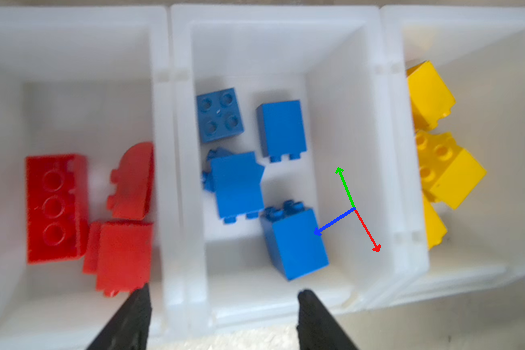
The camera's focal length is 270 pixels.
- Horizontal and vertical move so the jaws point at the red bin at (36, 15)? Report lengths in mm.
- 90 mm left, 84 mm up
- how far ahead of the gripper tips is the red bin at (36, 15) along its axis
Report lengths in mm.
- 85 mm
